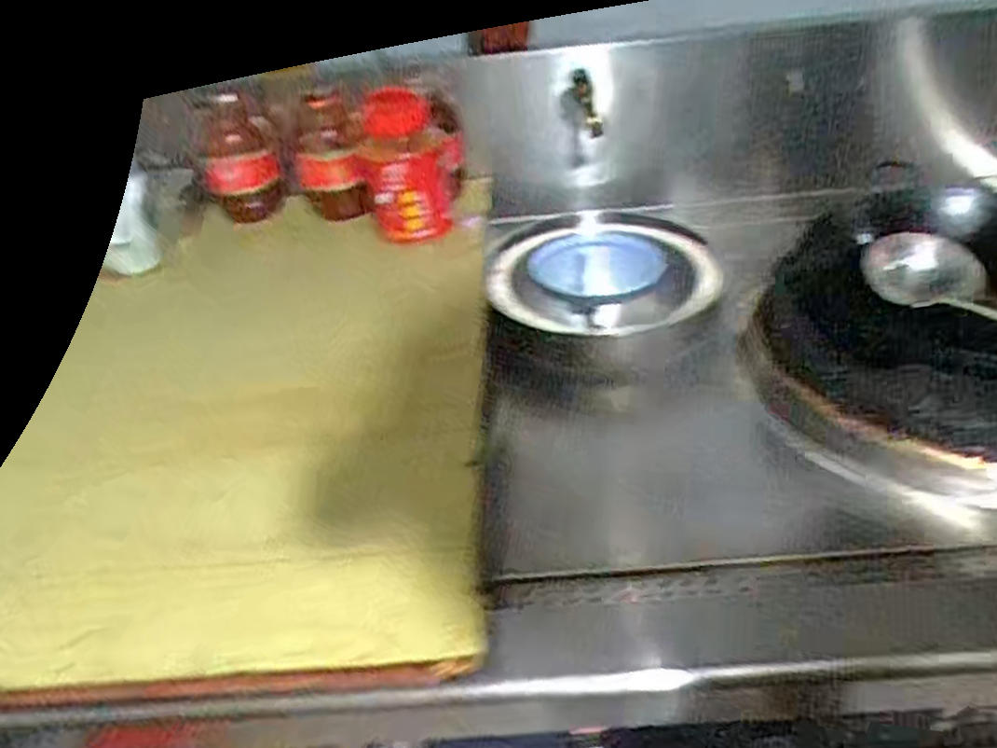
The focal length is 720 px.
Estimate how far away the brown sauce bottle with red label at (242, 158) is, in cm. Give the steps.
Edge pixels: (226, 93), (250, 223)
Physical size ~ 16.8 cm
Size in the image = sqrt((250 - 226)**2 + (223 - 93)**2) = 132 px
Depth = focal length * physical size / size in the image = 720 * 16.8 / 132 = 91.6 cm
